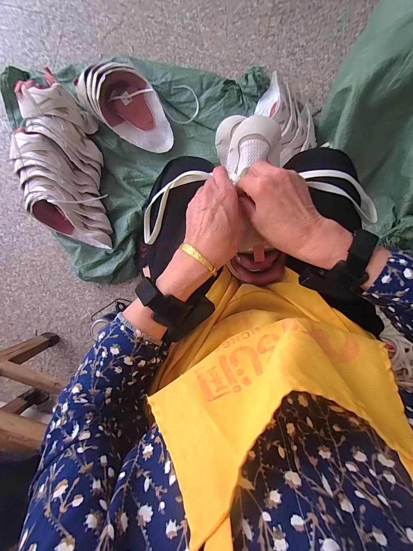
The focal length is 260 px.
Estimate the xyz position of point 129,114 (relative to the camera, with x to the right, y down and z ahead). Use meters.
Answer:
(-0.225, -0.474, 0.753)

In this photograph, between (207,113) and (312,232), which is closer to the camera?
(312,232)

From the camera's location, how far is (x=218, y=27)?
81.1 cm

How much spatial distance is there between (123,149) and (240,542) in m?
0.883

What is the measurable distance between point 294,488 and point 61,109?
2.912 ft

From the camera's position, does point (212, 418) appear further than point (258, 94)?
No

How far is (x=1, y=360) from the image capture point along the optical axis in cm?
60.3

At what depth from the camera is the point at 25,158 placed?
0.677 m

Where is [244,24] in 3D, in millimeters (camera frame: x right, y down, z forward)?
(119, -791, 807)

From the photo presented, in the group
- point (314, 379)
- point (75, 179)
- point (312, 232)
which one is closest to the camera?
point (314, 379)

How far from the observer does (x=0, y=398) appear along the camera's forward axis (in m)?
0.849

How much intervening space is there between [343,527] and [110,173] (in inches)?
34.78

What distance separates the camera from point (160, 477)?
0.211m

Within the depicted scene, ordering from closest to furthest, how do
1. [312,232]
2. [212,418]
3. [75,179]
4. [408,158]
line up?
1. [212,418]
2. [312,232]
3. [408,158]
4. [75,179]

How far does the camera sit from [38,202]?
69.1 centimetres

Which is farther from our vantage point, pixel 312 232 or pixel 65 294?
pixel 65 294

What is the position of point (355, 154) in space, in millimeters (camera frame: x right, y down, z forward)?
(390, -316, 672)

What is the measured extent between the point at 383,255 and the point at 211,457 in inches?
9.91

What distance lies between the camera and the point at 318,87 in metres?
0.793

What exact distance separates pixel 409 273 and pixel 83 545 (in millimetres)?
346

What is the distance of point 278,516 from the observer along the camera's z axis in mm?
155

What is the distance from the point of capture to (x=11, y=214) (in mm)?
851

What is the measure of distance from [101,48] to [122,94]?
0.247 meters
